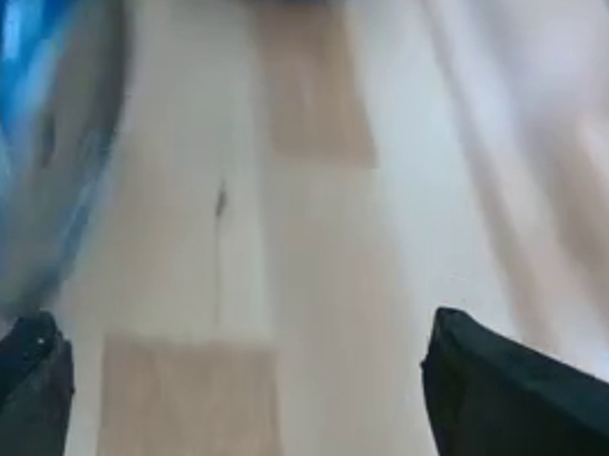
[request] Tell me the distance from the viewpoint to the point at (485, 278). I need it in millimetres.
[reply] 246 millimeters.
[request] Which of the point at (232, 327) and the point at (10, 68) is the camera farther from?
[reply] The point at (232, 327).
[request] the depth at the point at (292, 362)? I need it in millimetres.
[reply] 206 millimeters.
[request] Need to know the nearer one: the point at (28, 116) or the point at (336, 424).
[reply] The point at (28, 116).
